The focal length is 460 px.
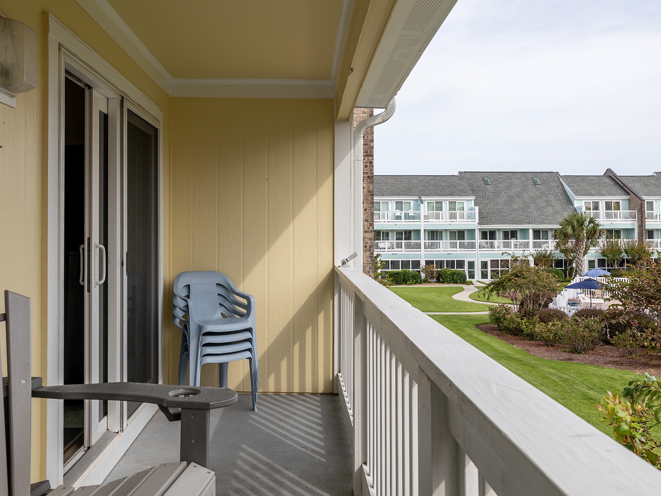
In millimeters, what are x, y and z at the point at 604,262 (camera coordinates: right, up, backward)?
(8288, -437, -13932)

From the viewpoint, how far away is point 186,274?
3502 mm

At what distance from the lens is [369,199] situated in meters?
5.01

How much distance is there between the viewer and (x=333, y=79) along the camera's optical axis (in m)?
3.62

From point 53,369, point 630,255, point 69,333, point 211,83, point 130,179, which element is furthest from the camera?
point 630,255

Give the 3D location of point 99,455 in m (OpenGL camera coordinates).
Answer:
(-1.17, -1.05, -2.37)

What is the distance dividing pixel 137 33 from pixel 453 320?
289 inches

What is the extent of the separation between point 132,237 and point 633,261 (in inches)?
295

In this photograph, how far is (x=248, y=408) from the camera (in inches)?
132

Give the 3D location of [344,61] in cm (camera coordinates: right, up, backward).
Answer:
(9, 113, -281)

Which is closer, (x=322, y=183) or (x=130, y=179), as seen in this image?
(x=130, y=179)

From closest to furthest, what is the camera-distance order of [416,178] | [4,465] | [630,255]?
[4,465] → [630,255] → [416,178]

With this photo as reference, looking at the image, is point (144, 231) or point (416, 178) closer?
point (144, 231)

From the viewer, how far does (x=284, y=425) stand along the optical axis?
10.0 ft

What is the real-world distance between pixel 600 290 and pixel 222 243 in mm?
6893

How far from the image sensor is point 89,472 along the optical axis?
7.35 feet

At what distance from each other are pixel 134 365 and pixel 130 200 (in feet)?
3.44

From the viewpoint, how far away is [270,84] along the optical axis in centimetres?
368

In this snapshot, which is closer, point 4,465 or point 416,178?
point 4,465

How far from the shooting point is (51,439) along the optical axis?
1.94m

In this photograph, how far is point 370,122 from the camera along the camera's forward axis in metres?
3.69

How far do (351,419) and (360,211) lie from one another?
65.6 inches

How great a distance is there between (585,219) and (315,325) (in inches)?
522
